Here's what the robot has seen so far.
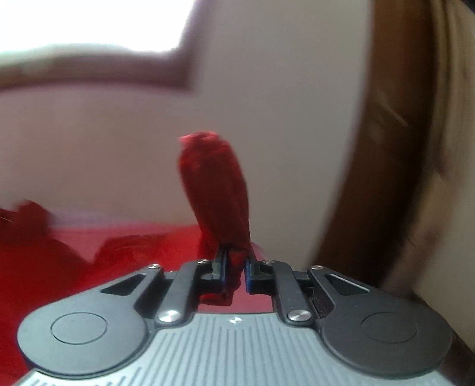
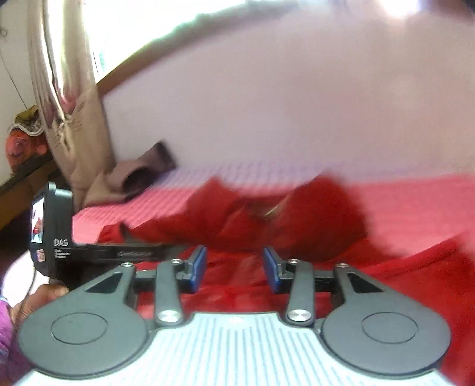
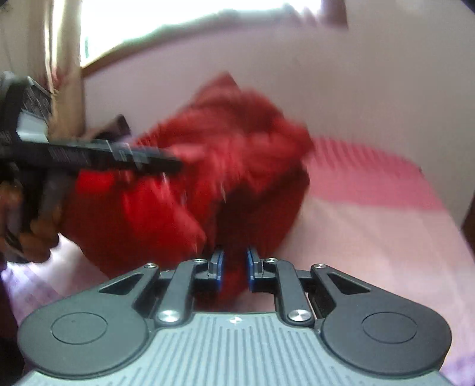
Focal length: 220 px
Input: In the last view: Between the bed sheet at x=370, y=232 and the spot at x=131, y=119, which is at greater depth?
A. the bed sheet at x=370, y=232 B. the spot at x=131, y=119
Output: B
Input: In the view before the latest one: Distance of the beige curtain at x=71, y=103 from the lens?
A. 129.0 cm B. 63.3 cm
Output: B
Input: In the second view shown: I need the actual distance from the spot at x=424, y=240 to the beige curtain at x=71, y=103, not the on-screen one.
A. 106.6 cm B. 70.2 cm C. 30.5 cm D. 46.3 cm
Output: A
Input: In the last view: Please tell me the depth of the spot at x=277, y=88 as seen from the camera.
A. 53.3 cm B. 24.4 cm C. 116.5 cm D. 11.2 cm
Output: A
